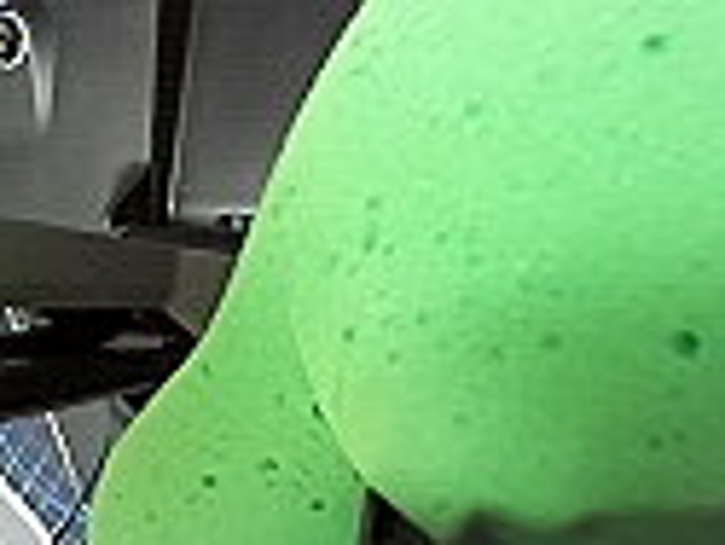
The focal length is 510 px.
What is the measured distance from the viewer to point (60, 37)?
479mm

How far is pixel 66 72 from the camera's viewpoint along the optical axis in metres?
0.479

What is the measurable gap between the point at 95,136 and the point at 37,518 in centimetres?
88.4

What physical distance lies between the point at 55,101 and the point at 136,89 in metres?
0.101

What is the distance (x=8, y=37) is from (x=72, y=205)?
0.590 ft

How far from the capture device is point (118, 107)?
0.461 meters

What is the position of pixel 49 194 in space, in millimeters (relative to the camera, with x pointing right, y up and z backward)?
(-316, 79, -487)

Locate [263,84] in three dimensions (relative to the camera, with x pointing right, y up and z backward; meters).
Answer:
(-0.091, 0.173, -0.460)

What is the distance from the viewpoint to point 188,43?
48.2 cm

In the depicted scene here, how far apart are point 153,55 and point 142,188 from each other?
12.3 cm

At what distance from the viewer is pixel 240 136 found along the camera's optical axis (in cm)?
46.3

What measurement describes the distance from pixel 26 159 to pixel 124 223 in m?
0.168

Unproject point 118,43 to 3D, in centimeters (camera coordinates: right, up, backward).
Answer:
(-23.0, 21.6, -46.1)

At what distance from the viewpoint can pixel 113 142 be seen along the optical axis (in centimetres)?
46.3

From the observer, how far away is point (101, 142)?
46.7cm

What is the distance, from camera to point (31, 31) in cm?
48.0

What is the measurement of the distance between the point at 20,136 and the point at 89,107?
95 mm

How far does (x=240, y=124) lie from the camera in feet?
1.521
